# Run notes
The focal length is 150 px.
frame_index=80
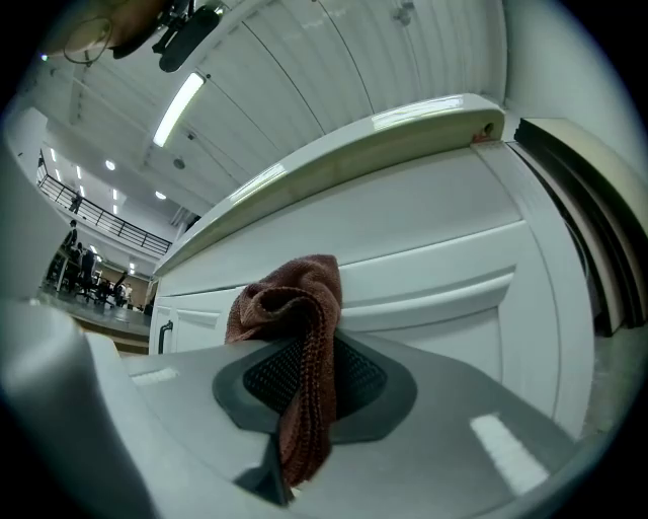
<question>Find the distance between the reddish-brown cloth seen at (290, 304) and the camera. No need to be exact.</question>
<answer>About 94mm.</answer>
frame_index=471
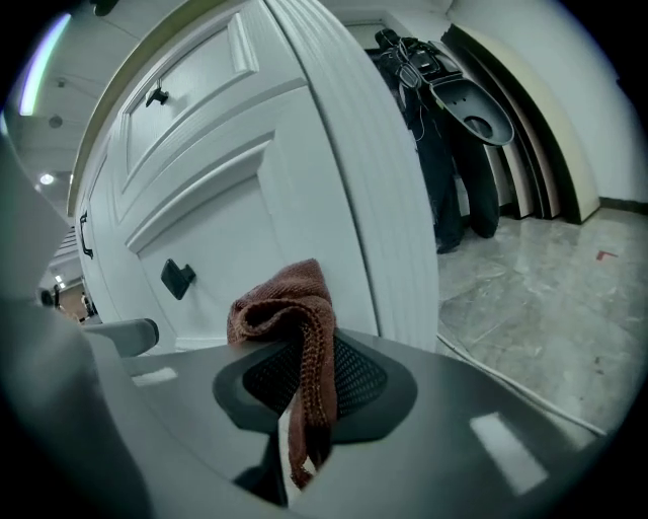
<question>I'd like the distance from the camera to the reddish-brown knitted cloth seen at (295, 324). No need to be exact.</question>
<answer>Roughly 91mm.</answer>
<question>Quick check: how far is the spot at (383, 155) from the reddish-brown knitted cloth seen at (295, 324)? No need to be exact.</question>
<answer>Roughly 120mm.</answer>
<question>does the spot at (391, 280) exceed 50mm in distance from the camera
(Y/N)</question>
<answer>Y</answer>
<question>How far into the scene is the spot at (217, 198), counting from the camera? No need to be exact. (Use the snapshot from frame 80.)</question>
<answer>I'd say 2747mm.</answer>
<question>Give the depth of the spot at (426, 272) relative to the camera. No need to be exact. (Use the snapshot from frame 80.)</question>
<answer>Around 90mm.</answer>
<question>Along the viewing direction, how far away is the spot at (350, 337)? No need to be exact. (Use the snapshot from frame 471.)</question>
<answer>The depth is 89mm.</answer>
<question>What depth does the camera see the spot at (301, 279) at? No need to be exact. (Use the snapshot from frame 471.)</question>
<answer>That's 102mm.</answer>
